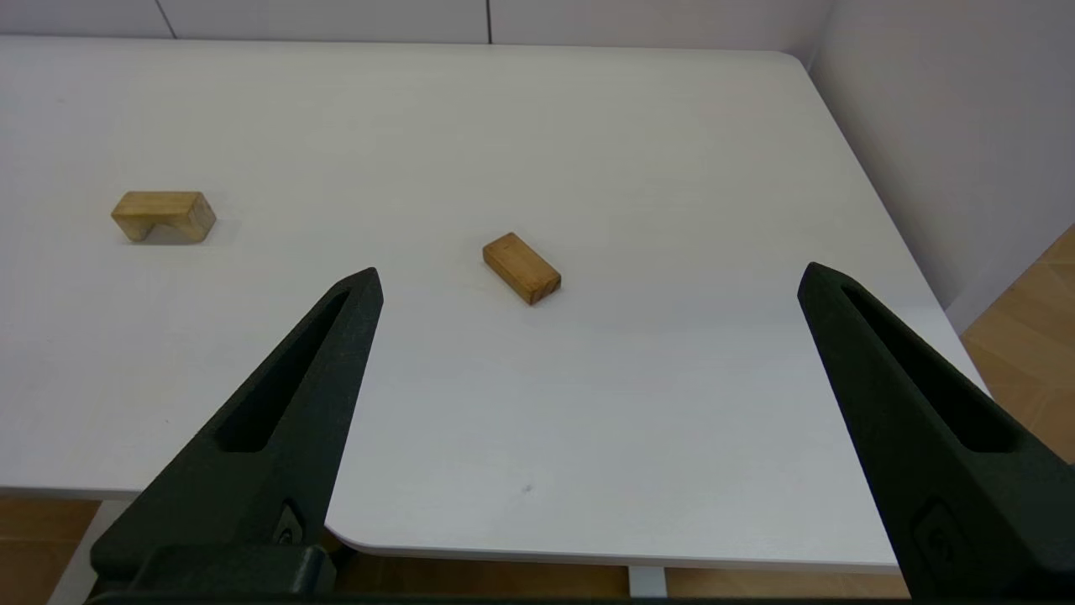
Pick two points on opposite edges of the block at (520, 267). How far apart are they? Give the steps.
Real size ≈ 3.1 cm
Endpoints: (506, 283), (535, 252)
Size in pixels = sqrt((535 - 506)^2 + (283 - 252)^2) = 42 px
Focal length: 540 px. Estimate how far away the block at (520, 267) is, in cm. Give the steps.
Depth = focal length * real size / size in pixels = 540 * 3.1 / 42 = 39.9 cm
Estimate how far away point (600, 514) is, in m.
0.293
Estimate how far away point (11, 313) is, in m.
0.386
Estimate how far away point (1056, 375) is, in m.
1.143
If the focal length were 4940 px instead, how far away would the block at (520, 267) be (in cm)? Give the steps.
Depth = focal length * real size / size in pixels = 4940 * 3.1 / 42 = 364.6 cm
